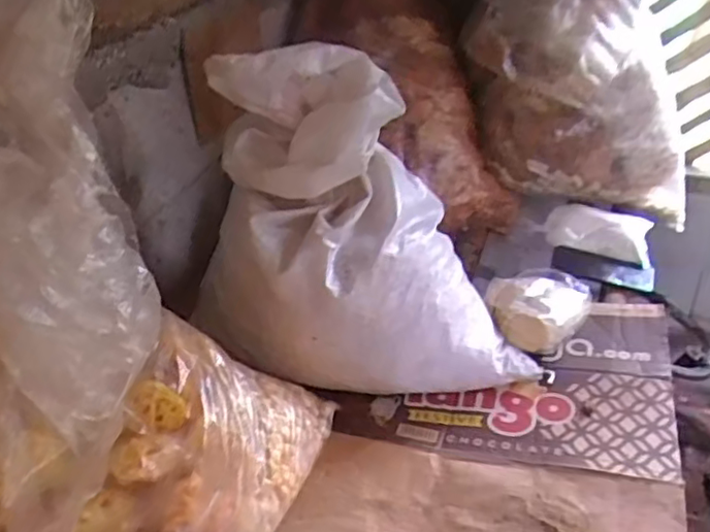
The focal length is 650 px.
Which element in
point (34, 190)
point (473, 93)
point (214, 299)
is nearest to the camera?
point (34, 190)

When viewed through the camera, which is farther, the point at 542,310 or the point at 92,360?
the point at 542,310

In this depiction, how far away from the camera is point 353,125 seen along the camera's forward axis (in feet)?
2.689

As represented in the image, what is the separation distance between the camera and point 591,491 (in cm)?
70.6

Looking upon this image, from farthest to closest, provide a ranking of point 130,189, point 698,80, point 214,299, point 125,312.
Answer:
point 698,80 > point 130,189 > point 214,299 > point 125,312

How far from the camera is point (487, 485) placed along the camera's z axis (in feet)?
2.403

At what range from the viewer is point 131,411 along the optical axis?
54.7 cm

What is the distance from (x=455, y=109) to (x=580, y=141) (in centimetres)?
22.1

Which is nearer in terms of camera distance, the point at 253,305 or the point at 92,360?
the point at 92,360

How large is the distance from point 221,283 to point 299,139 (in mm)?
220

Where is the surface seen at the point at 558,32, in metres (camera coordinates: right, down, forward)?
(0.341, -0.391, 1.090)

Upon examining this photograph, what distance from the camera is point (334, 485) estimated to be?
765 mm

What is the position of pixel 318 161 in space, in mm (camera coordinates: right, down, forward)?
(-46, -132, 821)

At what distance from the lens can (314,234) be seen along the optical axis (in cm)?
77.5

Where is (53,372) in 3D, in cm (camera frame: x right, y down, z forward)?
(-20.8, 7.4, 45.0)

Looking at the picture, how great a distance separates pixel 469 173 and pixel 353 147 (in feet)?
1.308

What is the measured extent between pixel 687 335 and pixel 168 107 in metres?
1.185

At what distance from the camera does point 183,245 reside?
41.96 inches

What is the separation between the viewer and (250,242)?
78.7 centimetres

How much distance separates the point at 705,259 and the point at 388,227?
99.9cm

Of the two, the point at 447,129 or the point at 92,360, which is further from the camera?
the point at 447,129

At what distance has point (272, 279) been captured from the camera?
2.501 ft

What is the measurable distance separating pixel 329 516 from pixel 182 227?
1.749ft
